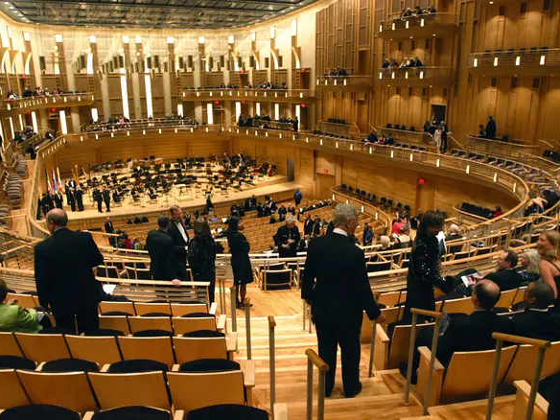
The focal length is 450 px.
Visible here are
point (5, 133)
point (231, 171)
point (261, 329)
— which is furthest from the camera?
point (231, 171)

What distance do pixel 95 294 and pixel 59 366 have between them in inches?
35.4

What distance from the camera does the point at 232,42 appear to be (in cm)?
3750

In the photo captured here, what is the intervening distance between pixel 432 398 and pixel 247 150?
108 feet

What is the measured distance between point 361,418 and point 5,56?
1221 inches

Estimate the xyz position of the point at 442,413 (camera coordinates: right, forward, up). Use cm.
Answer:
(126, 348, -157)

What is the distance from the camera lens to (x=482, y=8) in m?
19.0

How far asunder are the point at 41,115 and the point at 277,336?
31866mm

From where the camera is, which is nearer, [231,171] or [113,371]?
[113,371]

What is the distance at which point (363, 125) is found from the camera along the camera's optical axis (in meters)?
27.4

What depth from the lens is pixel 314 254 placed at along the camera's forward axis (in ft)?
12.1

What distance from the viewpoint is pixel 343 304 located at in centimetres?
363

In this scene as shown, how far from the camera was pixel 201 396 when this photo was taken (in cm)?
315

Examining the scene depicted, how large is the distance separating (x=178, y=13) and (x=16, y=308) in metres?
31.5

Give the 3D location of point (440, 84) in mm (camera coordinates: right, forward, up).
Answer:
(7484, 20976, 5833)

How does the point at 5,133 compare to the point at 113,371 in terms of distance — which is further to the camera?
the point at 5,133

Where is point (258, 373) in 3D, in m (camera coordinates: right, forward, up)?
(-0.22, 4.53, -1.66)

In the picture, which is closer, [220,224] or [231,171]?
[220,224]

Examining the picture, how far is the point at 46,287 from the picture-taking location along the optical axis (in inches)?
159

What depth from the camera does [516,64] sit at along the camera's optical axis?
16.8 meters

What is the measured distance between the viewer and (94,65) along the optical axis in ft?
112

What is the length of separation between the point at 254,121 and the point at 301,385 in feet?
100

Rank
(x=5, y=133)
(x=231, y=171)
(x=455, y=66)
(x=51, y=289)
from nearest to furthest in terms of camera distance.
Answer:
(x=51, y=289) < (x=455, y=66) < (x=5, y=133) < (x=231, y=171)
